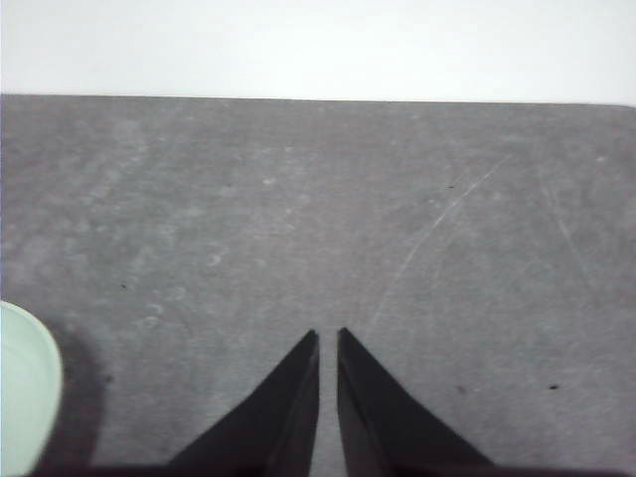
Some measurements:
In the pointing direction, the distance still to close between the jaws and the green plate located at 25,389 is 9.2 centimeters.
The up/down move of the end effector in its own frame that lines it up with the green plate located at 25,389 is 9.2 centimeters down.
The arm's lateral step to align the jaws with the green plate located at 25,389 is 16.3 centimeters to the left.
